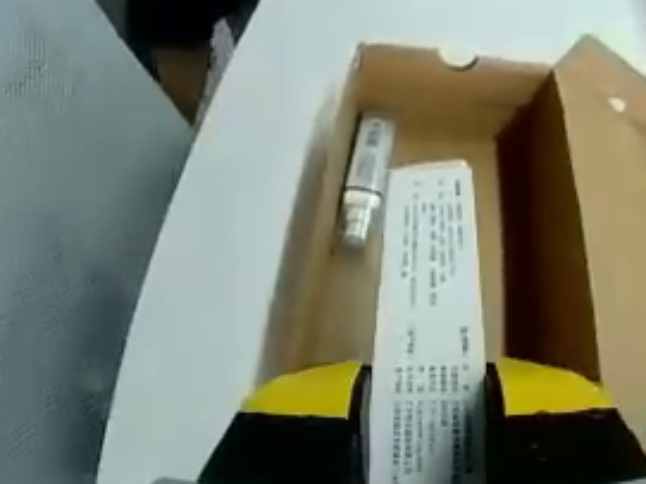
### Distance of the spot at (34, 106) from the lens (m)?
The spot at (34, 106) sits about 0.289 m away.

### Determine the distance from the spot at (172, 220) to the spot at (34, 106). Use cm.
It's about 14.1 cm.

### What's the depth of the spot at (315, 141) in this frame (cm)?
I'd estimate 42.3 cm.

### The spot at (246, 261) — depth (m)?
Roughly 0.368 m.

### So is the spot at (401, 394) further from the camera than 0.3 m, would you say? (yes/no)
No

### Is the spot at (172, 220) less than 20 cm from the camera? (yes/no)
No

